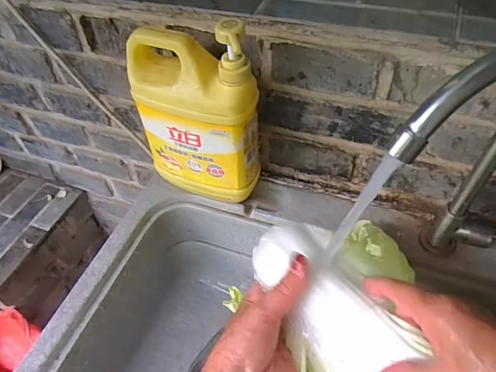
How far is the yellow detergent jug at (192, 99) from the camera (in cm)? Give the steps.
Opposite edges: (226, 18), (226, 201)
Physical size: about 21.8 cm
Size in the image = 201 - 18 = 183 px
Focal length: about 390 px
Depth = focal length * physical size / size in the image = 390 * 21.8 / 183 = 46.5 cm
